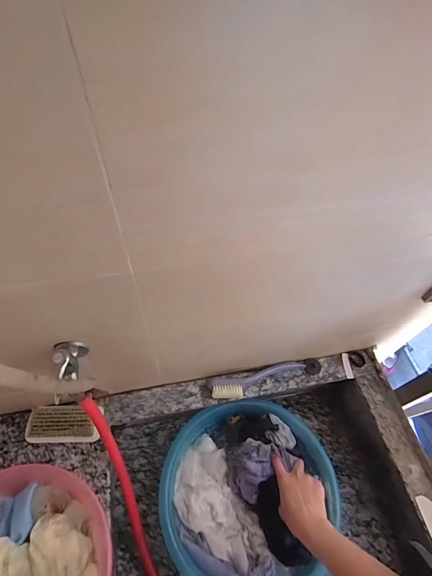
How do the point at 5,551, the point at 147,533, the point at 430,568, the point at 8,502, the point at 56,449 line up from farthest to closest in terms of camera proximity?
the point at 147,533, the point at 56,449, the point at 8,502, the point at 5,551, the point at 430,568

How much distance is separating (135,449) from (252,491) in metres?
0.302

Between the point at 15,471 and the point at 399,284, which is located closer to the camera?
the point at 15,471

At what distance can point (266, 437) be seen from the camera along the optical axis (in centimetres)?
69.1

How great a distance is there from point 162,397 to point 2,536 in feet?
1.041

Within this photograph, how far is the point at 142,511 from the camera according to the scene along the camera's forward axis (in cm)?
69.0

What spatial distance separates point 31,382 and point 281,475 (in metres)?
0.483

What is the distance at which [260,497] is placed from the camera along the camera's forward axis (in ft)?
2.009

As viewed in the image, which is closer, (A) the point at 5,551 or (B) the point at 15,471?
(A) the point at 5,551

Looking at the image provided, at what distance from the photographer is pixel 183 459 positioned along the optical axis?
2.228 ft

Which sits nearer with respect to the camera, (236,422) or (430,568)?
(430,568)

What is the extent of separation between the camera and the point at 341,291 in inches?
27.47

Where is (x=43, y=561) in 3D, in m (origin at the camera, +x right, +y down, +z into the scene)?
(-0.240, 0.380, 0.440)

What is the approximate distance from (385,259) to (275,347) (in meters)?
0.314

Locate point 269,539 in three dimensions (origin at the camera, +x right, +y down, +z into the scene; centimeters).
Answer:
(10.0, 46.9, 59.1)

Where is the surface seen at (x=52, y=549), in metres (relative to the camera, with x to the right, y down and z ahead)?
(-0.231, 0.369, 0.447)

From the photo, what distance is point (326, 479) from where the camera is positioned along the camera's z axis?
0.661m

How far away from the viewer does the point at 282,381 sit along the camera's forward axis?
0.711 metres

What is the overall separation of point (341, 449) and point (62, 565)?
2.090 feet

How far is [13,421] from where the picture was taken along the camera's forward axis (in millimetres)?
634

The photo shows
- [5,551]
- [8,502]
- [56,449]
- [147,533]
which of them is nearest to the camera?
[5,551]

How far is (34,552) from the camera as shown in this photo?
44.5 cm

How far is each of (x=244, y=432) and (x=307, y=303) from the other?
322 millimetres
